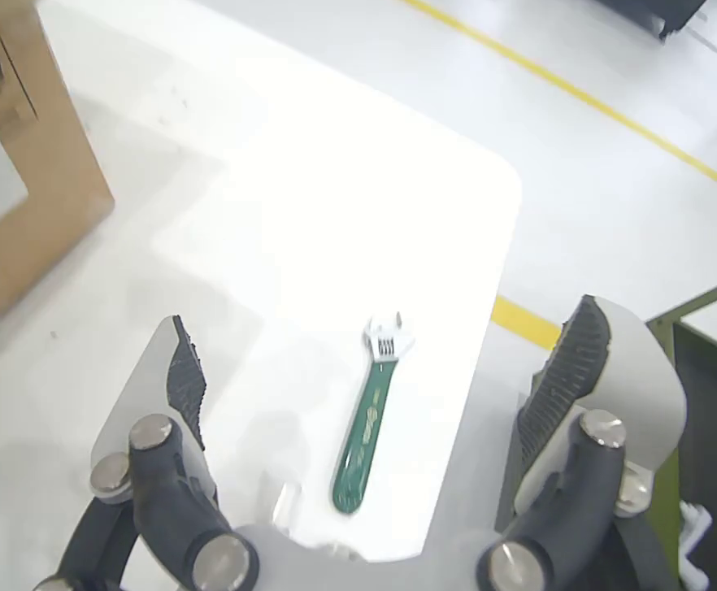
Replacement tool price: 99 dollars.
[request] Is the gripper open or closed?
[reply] The gripper is open.
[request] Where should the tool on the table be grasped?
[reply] Around the middle of its green handle.
[request] Which is at a greater distance from the camera, pixel 356,439 or pixel 523,102?
[reply] Pixel 523,102
[request] What depth would a depth sensor at the camera report for the green-handled adjustable wrench at pixel 367,417, in millimeters? A rough figure will do.
[reply] ~280 mm
[request] Tell me how far into the scene pixel 688,329 sits, measured from the camera. Answer in millimeters. A rough figure will do.
[reply] ~603 mm
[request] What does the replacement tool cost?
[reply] The replacement tool costs 99 dollars.
[request] Estimate how far from the lens pixel 426,67 is. Answer in millimeters. A rough figure will do.
[reply] ~1601 mm
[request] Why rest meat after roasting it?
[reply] Resting helps the meat hold on to its juices when it is cut.
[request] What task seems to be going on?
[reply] Picking up a hand tool.
